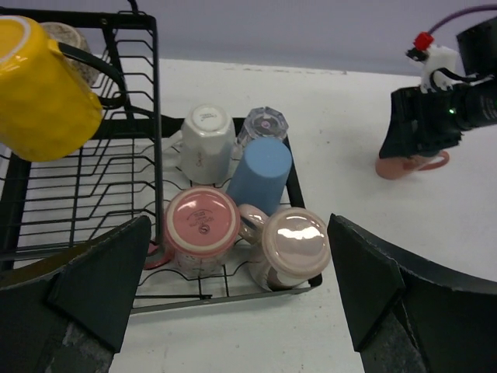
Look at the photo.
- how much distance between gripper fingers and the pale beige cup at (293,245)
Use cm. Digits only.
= 19.9
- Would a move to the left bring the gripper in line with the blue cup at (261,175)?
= no
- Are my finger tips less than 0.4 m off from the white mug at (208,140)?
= yes
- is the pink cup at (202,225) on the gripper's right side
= no
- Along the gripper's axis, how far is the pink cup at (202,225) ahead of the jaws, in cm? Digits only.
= 11.1
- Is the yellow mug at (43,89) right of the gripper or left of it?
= left
